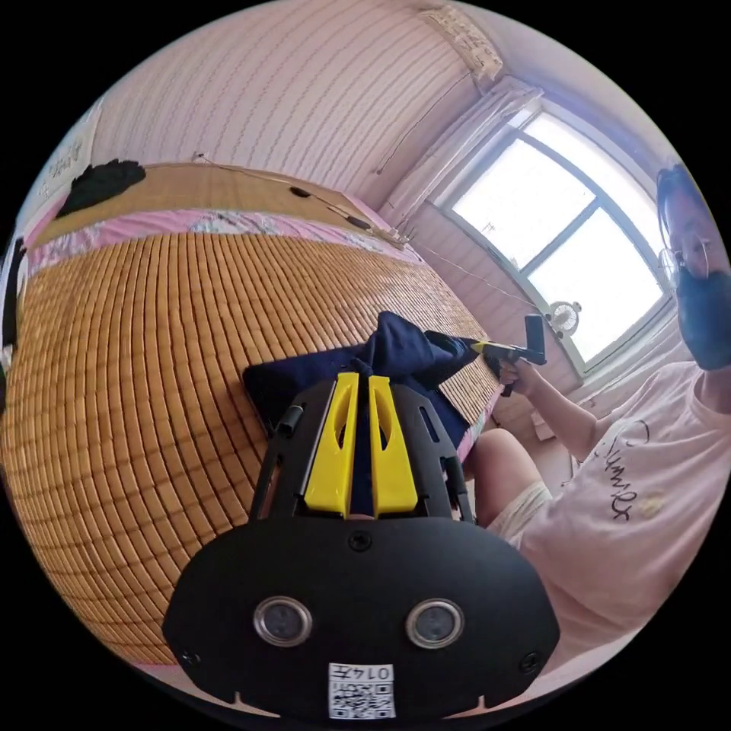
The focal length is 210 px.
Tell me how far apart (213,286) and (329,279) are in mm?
370

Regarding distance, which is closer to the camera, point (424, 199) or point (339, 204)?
point (339, 204)

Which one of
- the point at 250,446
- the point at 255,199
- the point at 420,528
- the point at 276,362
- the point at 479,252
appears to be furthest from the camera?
the point at 479,252

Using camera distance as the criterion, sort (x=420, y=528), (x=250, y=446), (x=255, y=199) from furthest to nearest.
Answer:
(x=255, y=199)
(x=250, y=446)
(x=420, y=528)

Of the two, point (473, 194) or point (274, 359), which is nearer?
point (274, 359)

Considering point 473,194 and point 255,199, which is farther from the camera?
point 473,194

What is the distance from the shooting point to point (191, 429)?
238 mm

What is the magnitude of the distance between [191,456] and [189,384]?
0.384ft

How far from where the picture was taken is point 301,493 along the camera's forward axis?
0.06 meters

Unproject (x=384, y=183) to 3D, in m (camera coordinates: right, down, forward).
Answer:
(0.161, -2.148, 1.847)

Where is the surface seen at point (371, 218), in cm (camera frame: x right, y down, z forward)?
(1.6, -130.5, 151.8)

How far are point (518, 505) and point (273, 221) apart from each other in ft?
4.18

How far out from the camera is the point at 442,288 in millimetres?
1356

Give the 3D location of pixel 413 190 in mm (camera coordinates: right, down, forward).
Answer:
(469, -1952, 1754)

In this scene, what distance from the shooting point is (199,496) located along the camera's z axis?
0.648 ft

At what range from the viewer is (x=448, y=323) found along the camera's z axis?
1031 millimetres

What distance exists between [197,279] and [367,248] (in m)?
0.88

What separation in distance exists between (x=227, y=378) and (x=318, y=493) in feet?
1.10

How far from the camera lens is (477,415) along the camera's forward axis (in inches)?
26.28

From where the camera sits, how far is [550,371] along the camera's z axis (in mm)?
1646

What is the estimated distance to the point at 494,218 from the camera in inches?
65.33

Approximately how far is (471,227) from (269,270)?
7.459 feet

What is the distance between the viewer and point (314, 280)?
610mm
